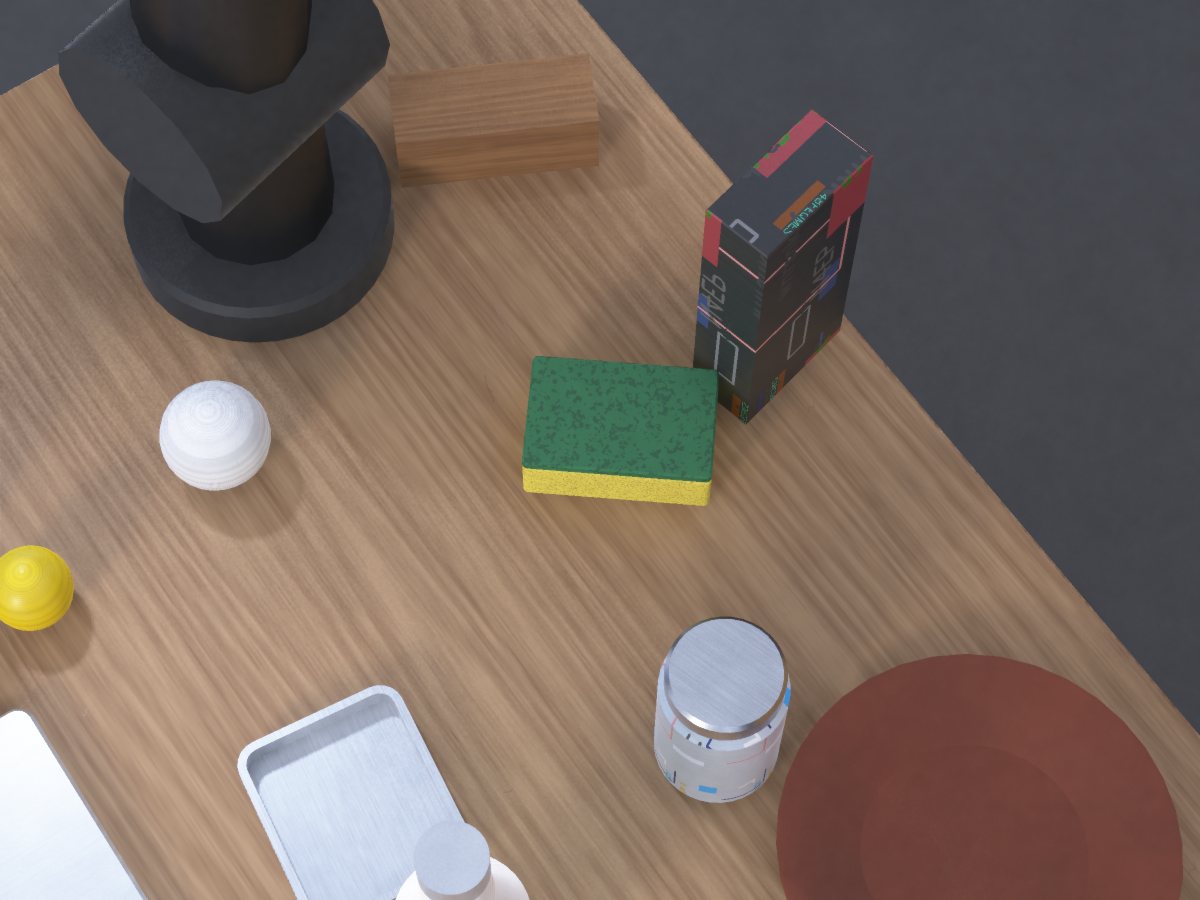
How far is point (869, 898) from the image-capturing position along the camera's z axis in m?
1.210

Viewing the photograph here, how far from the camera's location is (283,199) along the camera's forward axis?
1.280 m

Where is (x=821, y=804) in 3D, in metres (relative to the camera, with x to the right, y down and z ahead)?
(0.108, 0.173, 1.222)

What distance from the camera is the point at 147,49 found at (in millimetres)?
1167

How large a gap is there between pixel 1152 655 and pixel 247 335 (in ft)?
3.149

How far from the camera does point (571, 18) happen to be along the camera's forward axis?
1438mm

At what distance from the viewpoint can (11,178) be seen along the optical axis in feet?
4.558

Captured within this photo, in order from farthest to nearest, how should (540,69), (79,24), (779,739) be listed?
(79,24), (540,69), (779,739)

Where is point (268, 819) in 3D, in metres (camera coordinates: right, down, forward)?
(-0.161, 0.179, 1.214)

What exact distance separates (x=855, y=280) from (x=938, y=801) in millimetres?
991

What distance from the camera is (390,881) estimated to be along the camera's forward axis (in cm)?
121.4

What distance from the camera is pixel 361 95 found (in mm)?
1414

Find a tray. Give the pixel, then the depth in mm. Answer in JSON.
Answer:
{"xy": [347, 796], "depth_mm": 1233}

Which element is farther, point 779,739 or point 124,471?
point 124,471

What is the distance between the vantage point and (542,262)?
136.8 cm

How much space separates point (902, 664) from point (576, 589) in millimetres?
170

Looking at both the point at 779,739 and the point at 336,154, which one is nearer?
the point at 779,739

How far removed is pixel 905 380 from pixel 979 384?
2.47 inches
